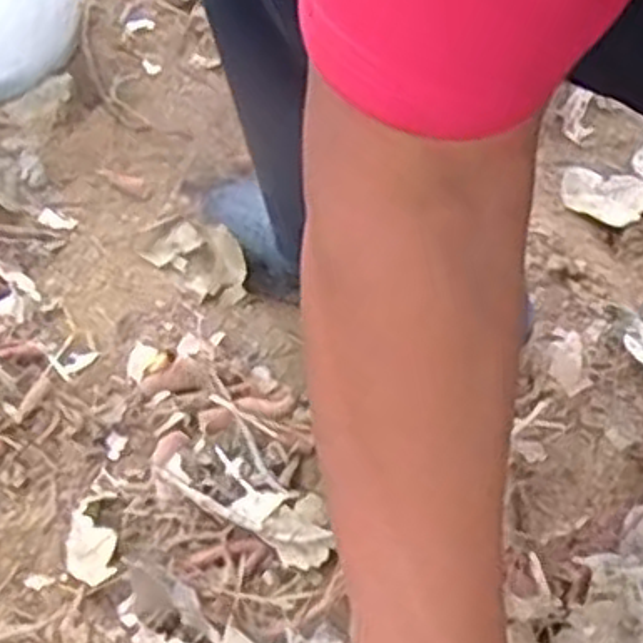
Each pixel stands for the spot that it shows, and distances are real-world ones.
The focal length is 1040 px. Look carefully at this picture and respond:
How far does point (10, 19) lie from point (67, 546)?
0.410 metres

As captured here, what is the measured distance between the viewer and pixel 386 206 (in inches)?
11.90

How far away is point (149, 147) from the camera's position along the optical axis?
2.618ft

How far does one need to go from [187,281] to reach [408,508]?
391 mm

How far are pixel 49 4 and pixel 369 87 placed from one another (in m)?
0.592

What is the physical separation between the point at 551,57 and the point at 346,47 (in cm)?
5.5

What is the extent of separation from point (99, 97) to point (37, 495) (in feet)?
1.210

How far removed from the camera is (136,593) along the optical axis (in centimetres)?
53.5

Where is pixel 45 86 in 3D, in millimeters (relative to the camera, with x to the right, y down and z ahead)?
(-219, -187, 817)

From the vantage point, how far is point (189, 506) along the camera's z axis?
0.571 m

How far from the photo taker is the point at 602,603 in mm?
511

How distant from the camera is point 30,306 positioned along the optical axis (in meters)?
0.661

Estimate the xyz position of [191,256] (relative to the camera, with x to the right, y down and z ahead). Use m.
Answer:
(-0.090, -0.045, 0.713)

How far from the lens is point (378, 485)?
339mm

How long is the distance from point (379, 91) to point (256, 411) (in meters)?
0.351

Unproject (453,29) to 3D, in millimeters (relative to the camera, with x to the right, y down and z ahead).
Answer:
(33, -73, 258)

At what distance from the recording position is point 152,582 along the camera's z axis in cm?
53.9

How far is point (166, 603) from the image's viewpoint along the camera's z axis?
53.7 cm
